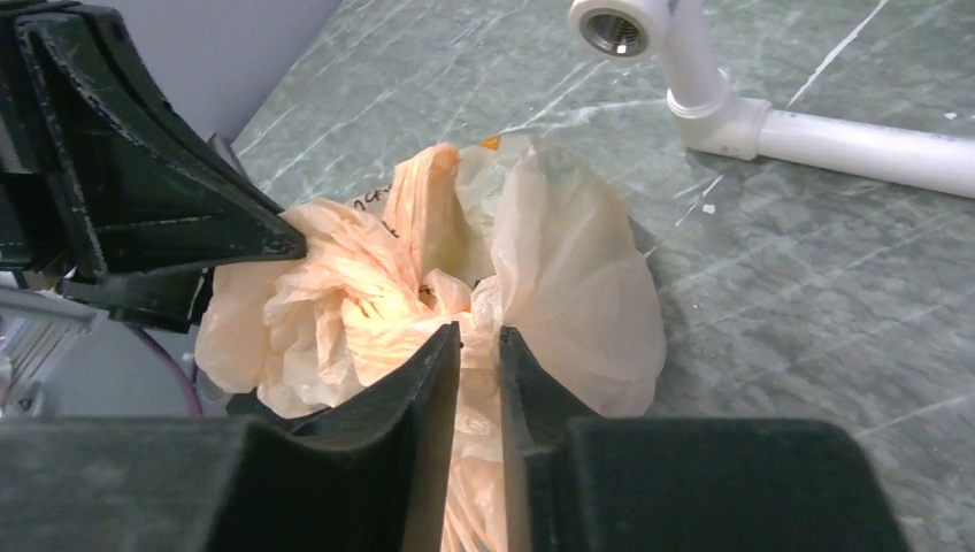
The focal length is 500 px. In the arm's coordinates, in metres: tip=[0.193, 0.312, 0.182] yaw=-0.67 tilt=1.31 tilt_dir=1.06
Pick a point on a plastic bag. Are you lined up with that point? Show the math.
Plastic bag: pixel (339, 324)
Where the gripper would land if lowered straight down: (636, 405)
Gap right in the picture ≈ -0.089 m
Gap up in the picture ≈ 0.024 m
Picture right, in the arm's axes = (cos(yaw), sin(yaw)) = (cos(-0.67), sin(-0.67)) = (0.784, -0.621)
Picture up, in the arm's axes = (-sin(yaw), cos(yaw)) = (0.621, 0.784)
Move = gap right × picture right + gap up × picture up = -0.089 × (0.784, -0.621) + 0.024 × (0.621, 0.784) = (-0.055, 0.074) m
Goal = tip + move = (0.193, 0.312) + (-0.055, 0.074) = (0.138, 0.386) m
Distance to move = √((-0.055)² + 0.074²) = 0.092 m
Lined up (within 0.02 m)? 0.092 ≥ 0.02, so no
